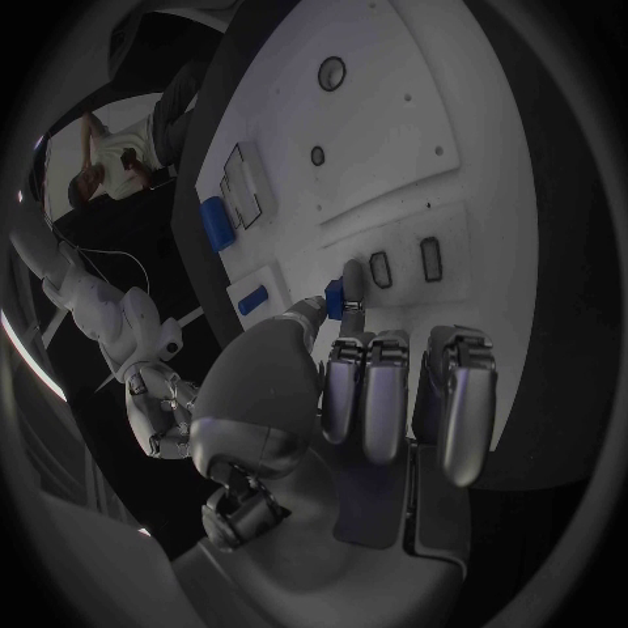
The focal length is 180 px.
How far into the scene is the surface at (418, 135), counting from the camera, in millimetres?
~73 mm

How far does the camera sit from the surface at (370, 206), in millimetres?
~116 mm

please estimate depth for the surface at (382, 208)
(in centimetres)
~11.2 cm

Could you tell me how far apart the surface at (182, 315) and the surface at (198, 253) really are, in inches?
~27.7 in

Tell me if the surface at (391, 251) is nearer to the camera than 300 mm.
yes

